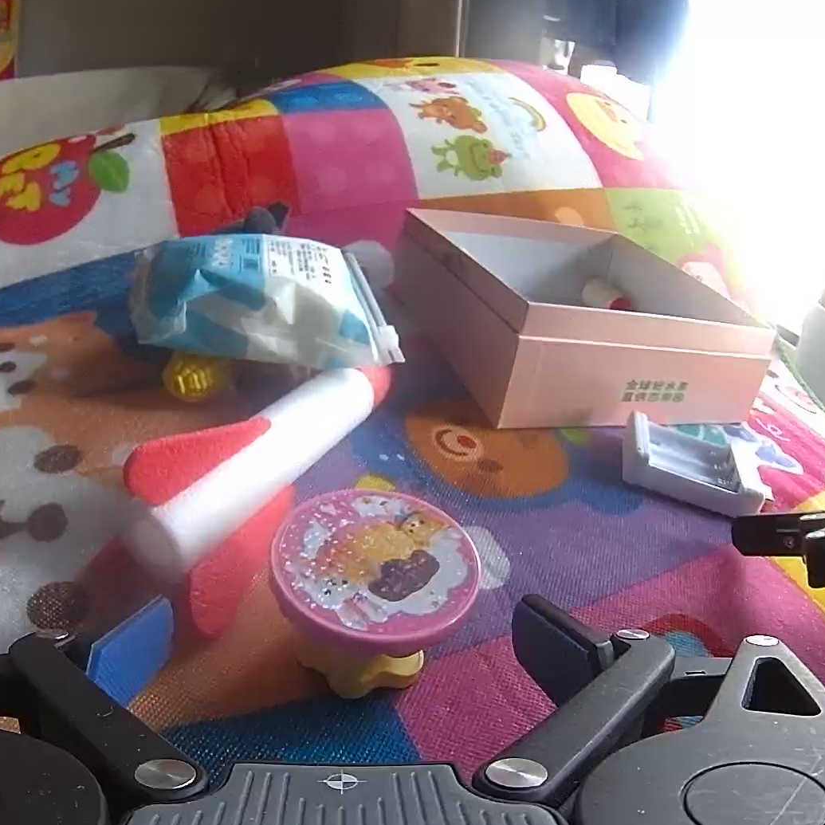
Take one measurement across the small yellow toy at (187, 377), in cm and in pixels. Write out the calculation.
True size: about 3.4 cm
Edge pixels: (161, 374), (232, 384)
Size in the image = sqrt((232 - 161)^2 + (384 - 374)^2) = 72 px
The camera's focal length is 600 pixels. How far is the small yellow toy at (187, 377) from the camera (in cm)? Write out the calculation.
Depth = focal length * true size / size in the image = 600 * 3.4 / 72 = 28.3 cm
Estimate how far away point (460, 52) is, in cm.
70.8
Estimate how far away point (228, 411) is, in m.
0.281
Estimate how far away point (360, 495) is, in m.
0.171
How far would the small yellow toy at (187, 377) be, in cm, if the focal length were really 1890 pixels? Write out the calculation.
Depth = focal length * true size / size in the image = 1890 * 3.4 / 72 = 89.2 cm
